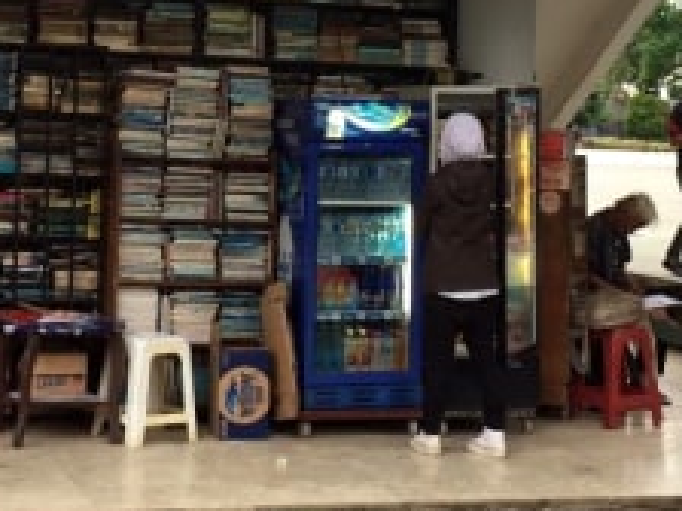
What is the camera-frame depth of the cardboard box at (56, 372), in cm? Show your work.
Opposite edges: (31, 374), (89, 374)
Physical size across the line of sight: about 27.5 cm
Size in pixels = 89 - 31 = 58 px
Focal length: about 1590 px
Depth = focal length * physical size / size in pixels = 1590 * 27.5 / 58 = 753.9 cm
